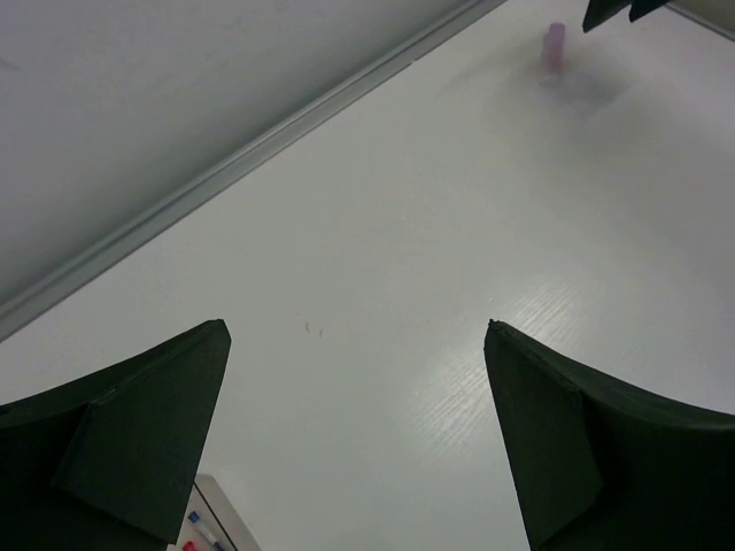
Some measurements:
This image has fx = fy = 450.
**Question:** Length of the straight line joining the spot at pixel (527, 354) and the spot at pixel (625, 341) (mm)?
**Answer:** 431 millimetres.

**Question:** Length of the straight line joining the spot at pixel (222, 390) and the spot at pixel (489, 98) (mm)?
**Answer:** 514 millimetres.

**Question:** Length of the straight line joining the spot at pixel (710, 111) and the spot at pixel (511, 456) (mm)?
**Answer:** 695 millimetres.

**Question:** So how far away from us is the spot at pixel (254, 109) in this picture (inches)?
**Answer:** 23.1 inches.

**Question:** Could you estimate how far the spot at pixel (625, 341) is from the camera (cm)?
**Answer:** 47.1 centimetres.

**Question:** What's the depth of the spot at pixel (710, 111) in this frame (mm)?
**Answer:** 604 millimetres.

